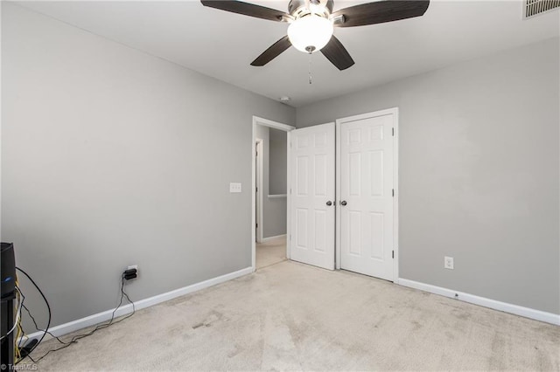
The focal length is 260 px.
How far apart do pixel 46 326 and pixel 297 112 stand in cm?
379

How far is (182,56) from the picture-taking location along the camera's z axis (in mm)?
2566

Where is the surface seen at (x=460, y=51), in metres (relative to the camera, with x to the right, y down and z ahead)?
(1.72, -1.28, 2.46)

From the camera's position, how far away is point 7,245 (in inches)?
53.2

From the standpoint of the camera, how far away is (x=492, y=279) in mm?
2479

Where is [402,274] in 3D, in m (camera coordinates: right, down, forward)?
(1.44, 1.04, 3.05)

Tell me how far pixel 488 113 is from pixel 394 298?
206 cm

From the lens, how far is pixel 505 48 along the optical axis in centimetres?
240

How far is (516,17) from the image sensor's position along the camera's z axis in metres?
1.95

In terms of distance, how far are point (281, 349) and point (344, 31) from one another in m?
2.50

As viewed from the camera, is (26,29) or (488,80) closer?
(26,29)

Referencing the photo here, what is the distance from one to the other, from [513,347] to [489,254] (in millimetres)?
887

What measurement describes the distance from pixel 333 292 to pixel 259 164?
10.7 ft

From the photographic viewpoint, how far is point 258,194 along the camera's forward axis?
5.36m

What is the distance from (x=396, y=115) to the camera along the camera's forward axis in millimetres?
3104

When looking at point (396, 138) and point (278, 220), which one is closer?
point (396, 138)

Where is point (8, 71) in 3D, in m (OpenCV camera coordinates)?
(-1.91, -0.81, 1.82)

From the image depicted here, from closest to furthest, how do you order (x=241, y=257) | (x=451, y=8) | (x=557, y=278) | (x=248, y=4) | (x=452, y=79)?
(x=248, y=4) → (x=451, y=8) → (x=557, y=278) → (x=452, y=79) → (x=241, y=257)

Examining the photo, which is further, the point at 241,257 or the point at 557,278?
the point at 241,257

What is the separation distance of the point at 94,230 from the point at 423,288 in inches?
131

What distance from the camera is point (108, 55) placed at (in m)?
2.26

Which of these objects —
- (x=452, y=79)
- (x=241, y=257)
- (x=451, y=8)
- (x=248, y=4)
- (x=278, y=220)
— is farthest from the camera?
(x=278, y=220)

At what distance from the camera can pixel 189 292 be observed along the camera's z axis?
2.80m
